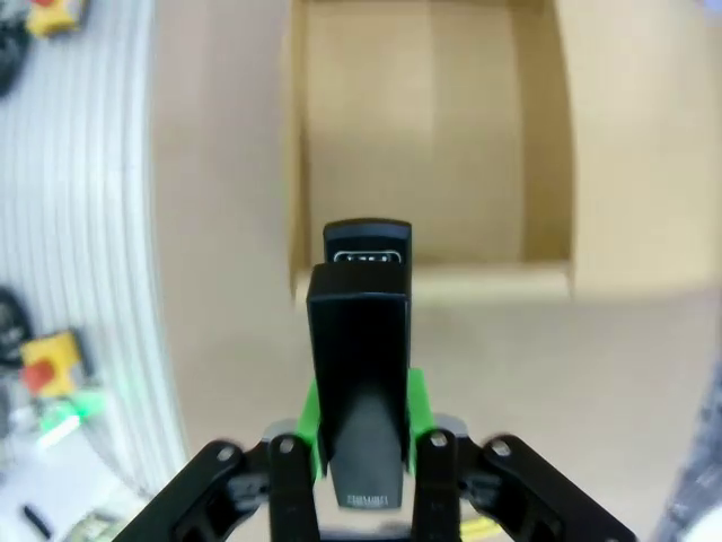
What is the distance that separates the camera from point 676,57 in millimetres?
217

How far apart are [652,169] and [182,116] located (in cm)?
37.5

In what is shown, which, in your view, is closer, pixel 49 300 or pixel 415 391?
pixel 415 391

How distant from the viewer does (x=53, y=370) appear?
1.339 ft

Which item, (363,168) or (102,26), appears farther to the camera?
(102,26)

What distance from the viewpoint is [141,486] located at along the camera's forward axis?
509 mm

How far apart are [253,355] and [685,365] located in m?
0.458

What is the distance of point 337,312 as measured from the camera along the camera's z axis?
118mm

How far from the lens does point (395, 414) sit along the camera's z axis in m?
0.129

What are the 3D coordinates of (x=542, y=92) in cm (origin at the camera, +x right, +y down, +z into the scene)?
(13.7, -14.3, 26.7)

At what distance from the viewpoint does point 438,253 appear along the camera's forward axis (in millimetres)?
327

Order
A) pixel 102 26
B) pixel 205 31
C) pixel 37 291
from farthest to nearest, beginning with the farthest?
pixel 37 291 > pixel 102 26 > pixel 205 31

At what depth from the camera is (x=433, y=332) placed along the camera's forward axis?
33.9 cm

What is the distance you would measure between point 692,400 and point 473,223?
35.8cm

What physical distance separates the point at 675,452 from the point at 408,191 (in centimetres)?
45.7

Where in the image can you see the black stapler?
[363,328]

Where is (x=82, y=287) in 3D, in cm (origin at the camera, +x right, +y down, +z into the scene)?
(-37.9, 1.0, 46.3)

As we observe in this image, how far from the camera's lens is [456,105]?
0.307 metres
